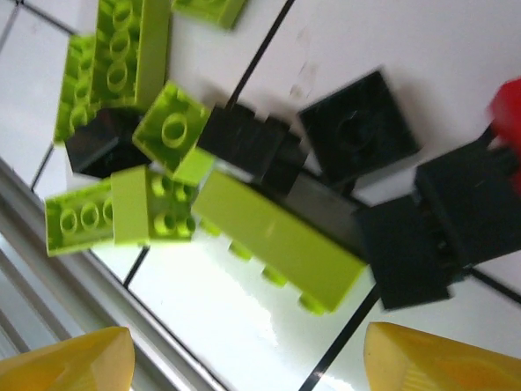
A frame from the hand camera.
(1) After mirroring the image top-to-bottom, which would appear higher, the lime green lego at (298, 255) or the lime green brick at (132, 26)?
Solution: The lime green lego.
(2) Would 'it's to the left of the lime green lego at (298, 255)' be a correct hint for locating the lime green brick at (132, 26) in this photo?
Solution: Yes.
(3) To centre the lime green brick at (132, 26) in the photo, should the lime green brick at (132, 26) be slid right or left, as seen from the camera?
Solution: Right.
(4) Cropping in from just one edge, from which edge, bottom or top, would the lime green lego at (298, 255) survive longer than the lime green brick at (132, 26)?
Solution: Top.
